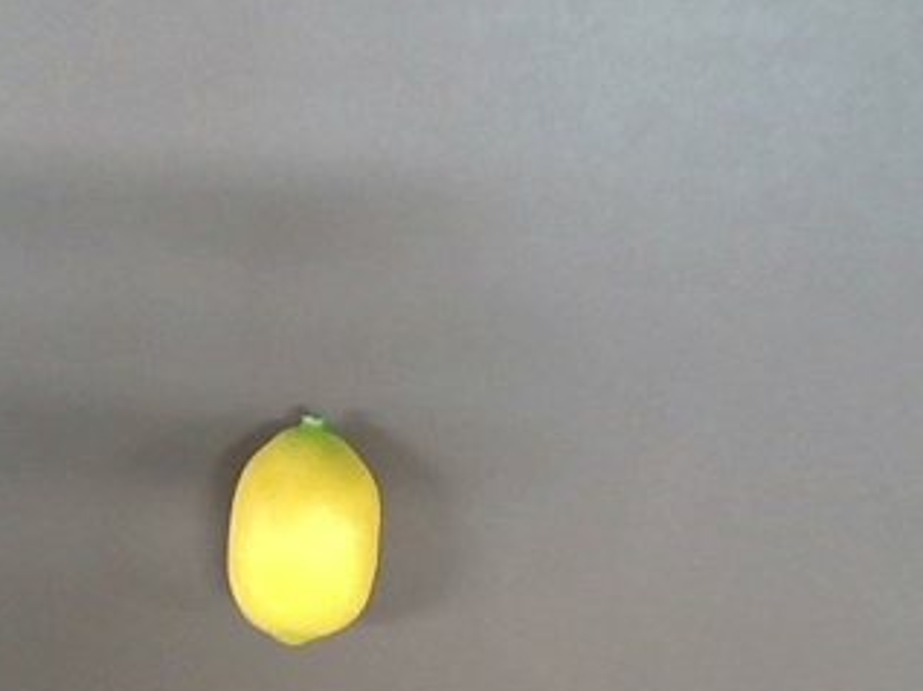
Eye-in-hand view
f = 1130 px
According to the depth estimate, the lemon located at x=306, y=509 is 42.3 centimetres from the camera.
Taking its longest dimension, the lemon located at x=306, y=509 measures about 9.0 centimetres.
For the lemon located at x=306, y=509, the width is 5.7 centimetres.
